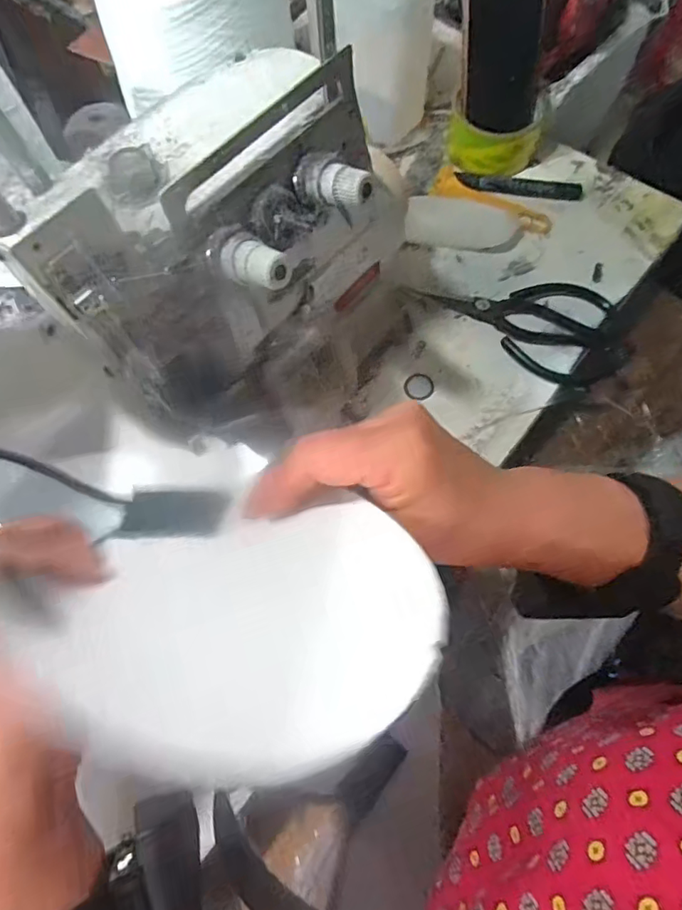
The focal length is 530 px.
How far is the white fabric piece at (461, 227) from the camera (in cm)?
51.0
